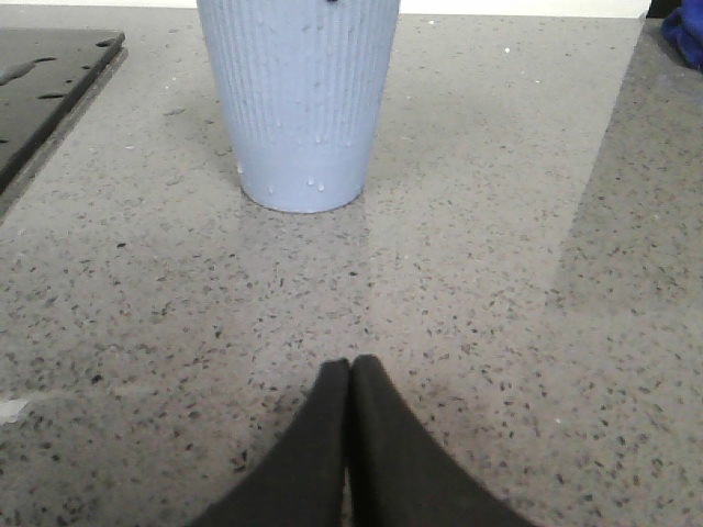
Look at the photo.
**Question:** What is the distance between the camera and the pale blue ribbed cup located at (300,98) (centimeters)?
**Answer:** 19.0 cm

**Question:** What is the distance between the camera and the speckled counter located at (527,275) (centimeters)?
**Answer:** 20.2 cm

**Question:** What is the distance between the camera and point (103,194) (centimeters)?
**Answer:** 23.4 cm

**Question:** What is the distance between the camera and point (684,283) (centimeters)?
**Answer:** 20.3 cm

